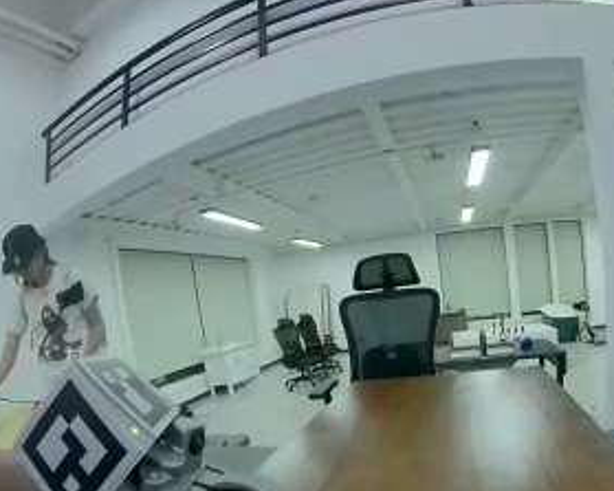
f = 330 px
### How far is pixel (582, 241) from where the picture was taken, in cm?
429.7

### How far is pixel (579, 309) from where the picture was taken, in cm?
416.9

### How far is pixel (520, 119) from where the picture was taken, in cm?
281.5

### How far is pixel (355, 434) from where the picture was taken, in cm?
57.9

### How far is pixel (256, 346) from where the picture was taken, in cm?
608.2

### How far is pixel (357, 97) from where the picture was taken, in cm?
230.4

